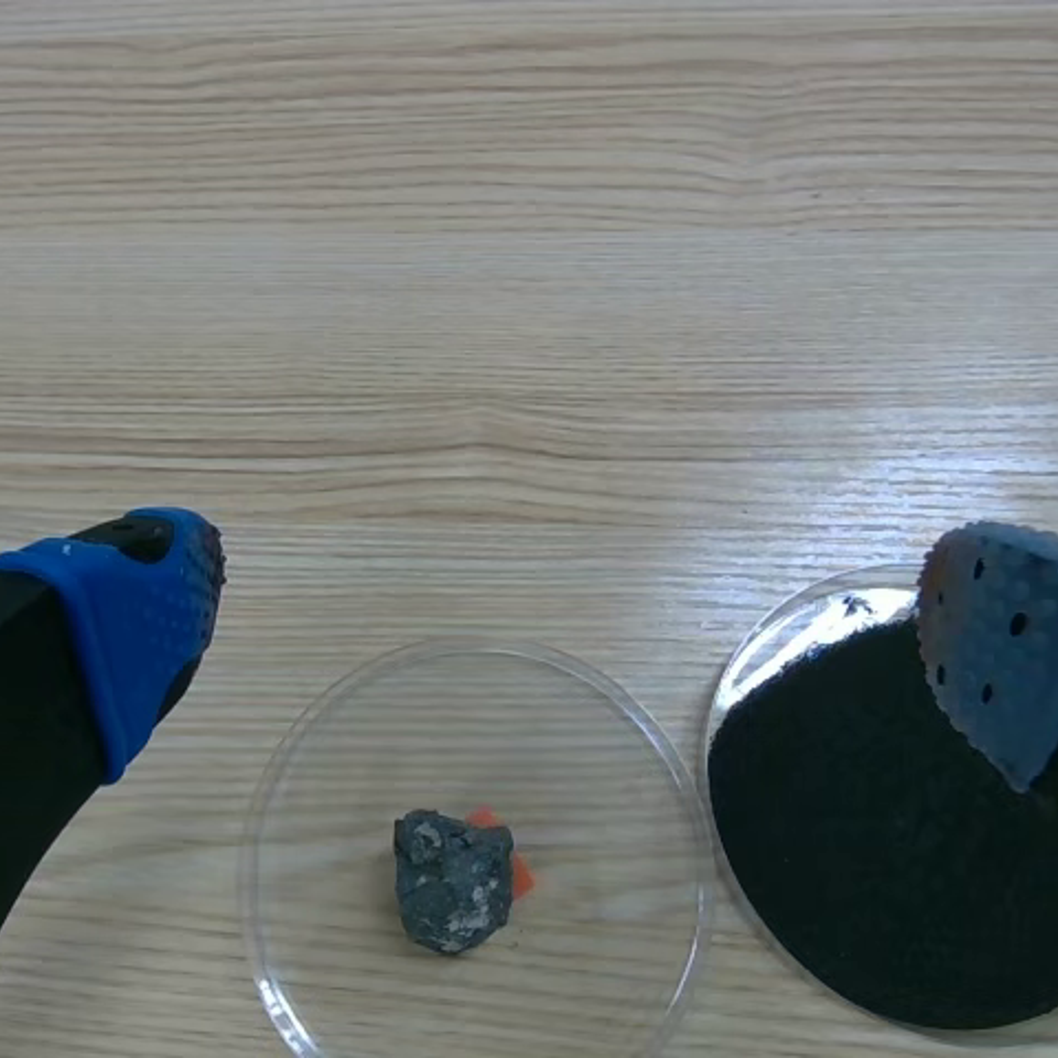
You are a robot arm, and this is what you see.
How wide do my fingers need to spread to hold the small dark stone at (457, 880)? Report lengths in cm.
2.2 cm

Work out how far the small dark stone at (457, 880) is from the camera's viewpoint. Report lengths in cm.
15.9 cm

